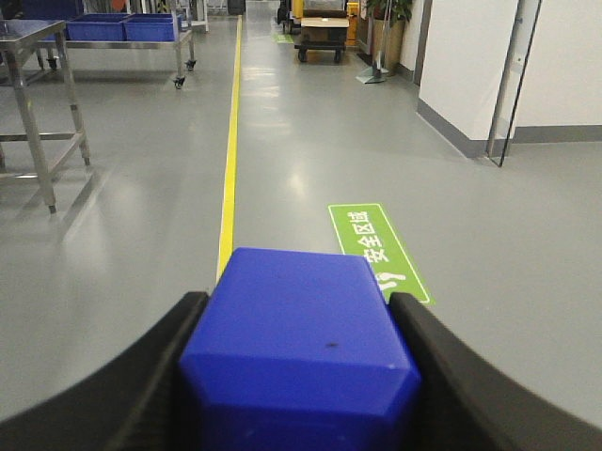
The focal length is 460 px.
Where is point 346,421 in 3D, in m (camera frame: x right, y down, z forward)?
(0.008, 0.037, 0.081)

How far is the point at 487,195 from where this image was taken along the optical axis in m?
2.43

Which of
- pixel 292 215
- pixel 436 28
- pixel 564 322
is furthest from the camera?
pixel 436 28

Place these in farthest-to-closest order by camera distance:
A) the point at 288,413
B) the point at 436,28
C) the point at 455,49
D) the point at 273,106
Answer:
1. the point at 273,106
2. the point at 436,28
3. the point at 455,49
4. the point at 288,413

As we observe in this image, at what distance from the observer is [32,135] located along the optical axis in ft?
6.57

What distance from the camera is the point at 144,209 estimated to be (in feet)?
7.27

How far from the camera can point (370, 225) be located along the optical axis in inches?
84.25

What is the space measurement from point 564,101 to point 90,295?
2884mm

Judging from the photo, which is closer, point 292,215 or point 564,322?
point 564,322

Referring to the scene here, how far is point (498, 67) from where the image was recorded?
2623mm

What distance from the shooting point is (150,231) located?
205.0 centimetres

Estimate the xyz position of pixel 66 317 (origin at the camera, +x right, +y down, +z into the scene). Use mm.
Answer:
(-783, 356, 1562)

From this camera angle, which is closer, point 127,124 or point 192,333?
point 192,333

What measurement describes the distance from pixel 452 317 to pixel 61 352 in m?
1.26

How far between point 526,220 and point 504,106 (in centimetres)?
82.5

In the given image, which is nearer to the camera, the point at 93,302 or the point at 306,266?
the point at 306,266

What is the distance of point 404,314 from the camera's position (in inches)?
4.19

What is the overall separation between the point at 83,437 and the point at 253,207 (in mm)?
2212

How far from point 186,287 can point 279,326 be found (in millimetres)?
1684

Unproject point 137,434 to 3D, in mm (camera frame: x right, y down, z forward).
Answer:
(-23, 32, 66)

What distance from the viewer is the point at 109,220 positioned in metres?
2.12

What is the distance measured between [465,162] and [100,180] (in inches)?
82.03

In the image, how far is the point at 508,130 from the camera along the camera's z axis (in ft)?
8.90
